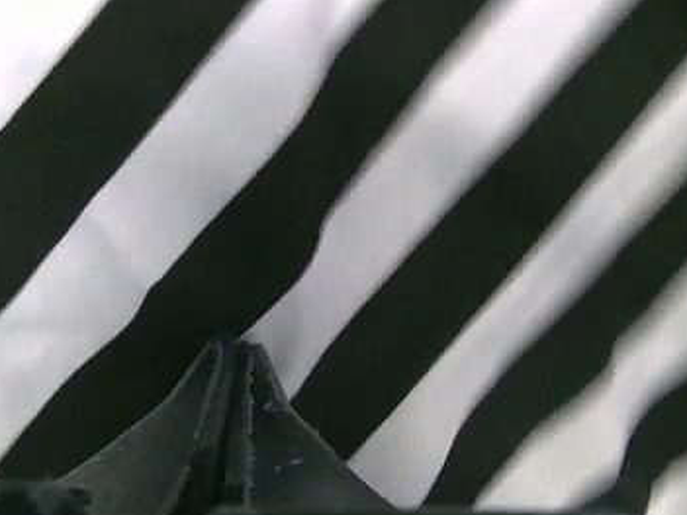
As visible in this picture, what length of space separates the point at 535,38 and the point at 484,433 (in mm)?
84

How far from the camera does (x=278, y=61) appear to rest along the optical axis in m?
0.14

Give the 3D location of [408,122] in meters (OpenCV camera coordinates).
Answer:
(0.012, -0.026, 0.149)

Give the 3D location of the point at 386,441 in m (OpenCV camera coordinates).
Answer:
(0.009, 0.039, 0.165)

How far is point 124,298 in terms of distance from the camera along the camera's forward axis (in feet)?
0.46

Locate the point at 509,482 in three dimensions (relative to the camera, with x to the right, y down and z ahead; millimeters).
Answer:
(37, 51, 177)

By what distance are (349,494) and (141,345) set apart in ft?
0.25

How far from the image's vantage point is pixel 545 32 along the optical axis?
0.15 meters

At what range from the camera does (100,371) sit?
143 mm

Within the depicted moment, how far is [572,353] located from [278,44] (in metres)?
0.09

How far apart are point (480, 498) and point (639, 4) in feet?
0.36

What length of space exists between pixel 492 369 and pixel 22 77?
11.1 centimetres

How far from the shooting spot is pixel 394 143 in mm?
149

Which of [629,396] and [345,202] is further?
[629,396]

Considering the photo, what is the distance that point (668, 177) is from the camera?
0.17m

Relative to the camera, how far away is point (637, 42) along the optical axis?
0.521ft

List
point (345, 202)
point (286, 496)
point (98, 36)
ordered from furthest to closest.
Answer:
point (345, 202) > point (98, 36) > point (286, 496)

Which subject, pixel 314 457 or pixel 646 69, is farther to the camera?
pixel 646 69

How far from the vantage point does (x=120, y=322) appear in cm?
14.2

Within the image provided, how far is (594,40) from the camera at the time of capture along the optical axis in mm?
156

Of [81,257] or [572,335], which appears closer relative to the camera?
[81,257]

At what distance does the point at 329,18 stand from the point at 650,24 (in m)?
0.07

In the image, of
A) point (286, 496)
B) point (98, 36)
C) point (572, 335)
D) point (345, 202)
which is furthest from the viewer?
point (572, 335)
